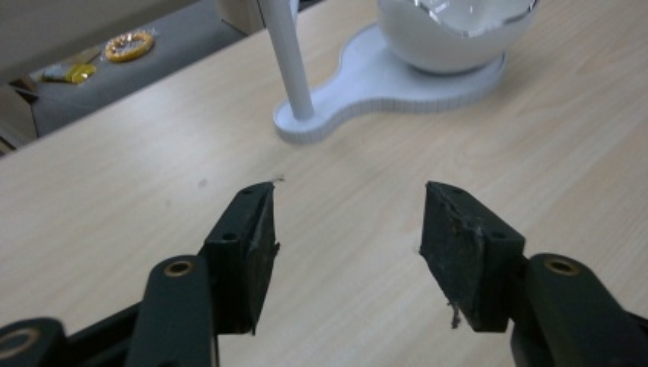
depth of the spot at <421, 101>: 30.1 centimeters
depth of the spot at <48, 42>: 105.9 centimeters
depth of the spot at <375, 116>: 31.3 centimeters
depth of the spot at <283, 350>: 19.2 centimeters
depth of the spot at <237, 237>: 7.3 centimeters
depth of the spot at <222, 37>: 168.7 centimeters
